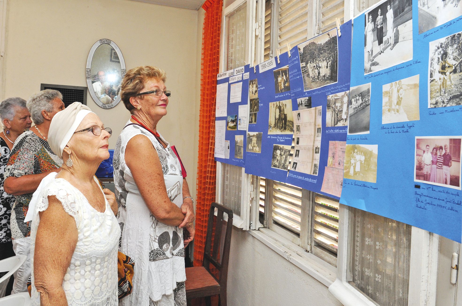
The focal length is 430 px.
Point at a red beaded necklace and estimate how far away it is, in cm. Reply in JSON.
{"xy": [146, 127], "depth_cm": 175.8}
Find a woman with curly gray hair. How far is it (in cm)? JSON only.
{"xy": [30, 173], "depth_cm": 199.1}
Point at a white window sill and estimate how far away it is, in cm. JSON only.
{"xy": [297, 255], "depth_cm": 187.5}
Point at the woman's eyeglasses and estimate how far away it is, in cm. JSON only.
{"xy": [96, 130], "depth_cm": 136.7}
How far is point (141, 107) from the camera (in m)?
1.815
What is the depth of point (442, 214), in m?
1.164
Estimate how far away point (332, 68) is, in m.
1.592
